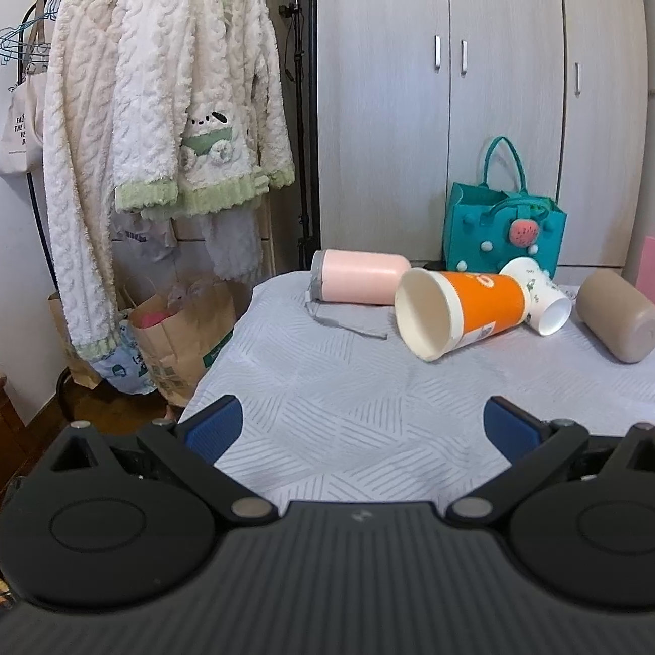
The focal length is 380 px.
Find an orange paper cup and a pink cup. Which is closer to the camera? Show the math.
Orange paper cup: at (445, 310), depth ≈ 33.7 cm
Pink cup: at (342, 276), depth ≈ 44.0 cm
Comparison: 33.7 < 44.0
Answer: orange paper cup
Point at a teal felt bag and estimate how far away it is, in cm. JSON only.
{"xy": [490, 228], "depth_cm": 84.7}
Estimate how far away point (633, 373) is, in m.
0.336
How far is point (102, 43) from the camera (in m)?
0.516
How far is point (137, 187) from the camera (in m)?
0.527
